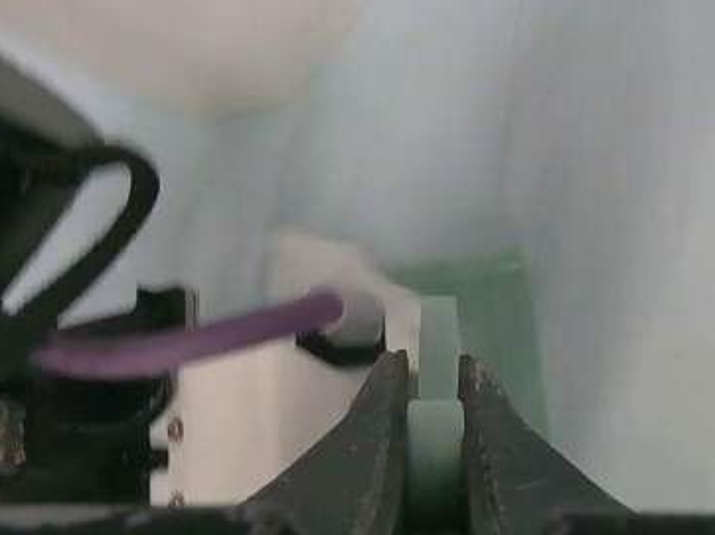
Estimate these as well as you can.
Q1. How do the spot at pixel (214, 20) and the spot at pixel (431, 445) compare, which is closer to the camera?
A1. The spot at pixel (431, 445), I think.

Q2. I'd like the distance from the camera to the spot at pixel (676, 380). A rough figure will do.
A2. About 28 centimetres from the camera.

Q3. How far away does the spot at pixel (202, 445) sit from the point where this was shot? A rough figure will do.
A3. 20 centimetres or so.

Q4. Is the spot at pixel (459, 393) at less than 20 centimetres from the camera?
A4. yes

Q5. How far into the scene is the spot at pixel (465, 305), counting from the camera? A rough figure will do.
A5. I'd estimate 33 centimetres.

